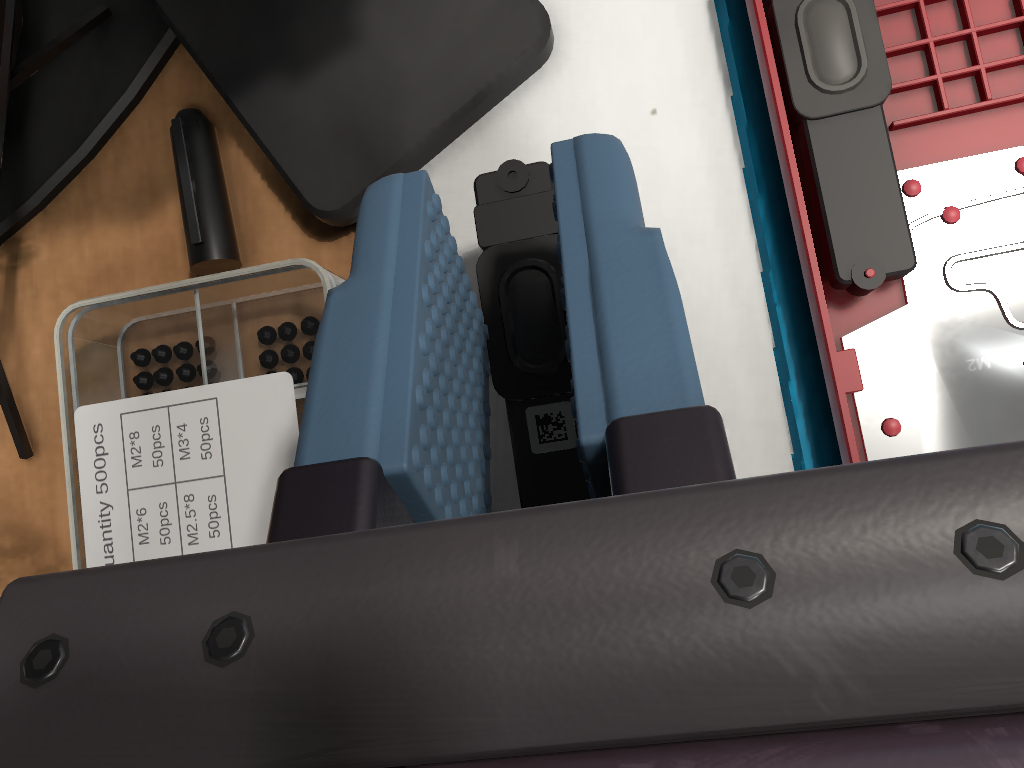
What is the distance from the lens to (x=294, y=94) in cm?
17.9

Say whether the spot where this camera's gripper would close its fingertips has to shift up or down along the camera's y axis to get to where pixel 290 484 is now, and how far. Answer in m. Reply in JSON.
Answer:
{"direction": "down", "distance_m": 0.032}

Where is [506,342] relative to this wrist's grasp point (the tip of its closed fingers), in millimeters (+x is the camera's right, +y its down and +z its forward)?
(-2, 15, 10)

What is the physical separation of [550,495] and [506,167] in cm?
5.9

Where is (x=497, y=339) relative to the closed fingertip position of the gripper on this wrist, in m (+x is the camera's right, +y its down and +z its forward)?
(-0.003, 0.014, 0.011)

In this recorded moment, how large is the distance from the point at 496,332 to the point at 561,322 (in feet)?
0.038

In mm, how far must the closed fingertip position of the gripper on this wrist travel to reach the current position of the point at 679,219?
54

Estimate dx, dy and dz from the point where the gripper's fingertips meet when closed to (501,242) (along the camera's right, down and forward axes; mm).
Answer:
(-2, -3, 13)

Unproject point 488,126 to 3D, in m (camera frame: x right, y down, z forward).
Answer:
(-0.005, -0.057, 0.178)

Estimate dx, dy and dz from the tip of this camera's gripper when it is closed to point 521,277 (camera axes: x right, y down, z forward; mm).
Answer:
(1, 3, 11)

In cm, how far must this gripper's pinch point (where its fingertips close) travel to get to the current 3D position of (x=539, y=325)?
1.6

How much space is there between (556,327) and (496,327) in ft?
0.035

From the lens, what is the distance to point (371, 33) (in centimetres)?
17.7

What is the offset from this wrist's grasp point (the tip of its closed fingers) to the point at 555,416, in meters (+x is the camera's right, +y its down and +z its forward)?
(0.007, 0.027, 0.009)

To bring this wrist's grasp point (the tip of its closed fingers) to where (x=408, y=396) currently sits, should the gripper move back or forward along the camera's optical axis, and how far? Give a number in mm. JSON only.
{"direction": "back", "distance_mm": 39}

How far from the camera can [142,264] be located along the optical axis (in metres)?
0.195

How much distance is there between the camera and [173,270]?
7.62 inches

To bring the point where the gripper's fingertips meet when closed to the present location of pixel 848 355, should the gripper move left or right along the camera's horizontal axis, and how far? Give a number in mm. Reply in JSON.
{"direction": "right", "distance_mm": 62}

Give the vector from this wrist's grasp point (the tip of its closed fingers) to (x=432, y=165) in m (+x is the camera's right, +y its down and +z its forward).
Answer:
(-0.018, -0.027, 0.050)

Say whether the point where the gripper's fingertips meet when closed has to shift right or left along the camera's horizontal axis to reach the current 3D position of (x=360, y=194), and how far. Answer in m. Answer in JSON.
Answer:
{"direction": "left", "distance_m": 0.034}
